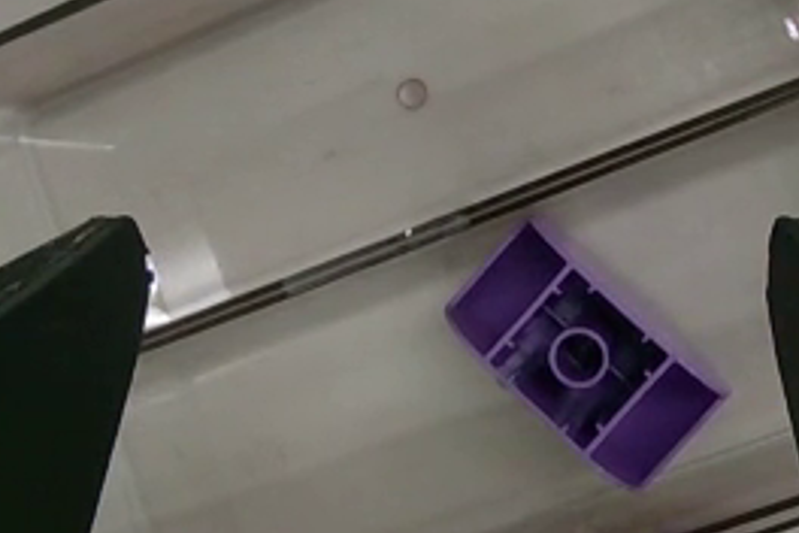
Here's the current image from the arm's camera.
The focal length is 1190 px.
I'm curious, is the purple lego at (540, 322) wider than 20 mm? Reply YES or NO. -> YES.
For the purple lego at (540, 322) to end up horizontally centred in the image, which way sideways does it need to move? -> left
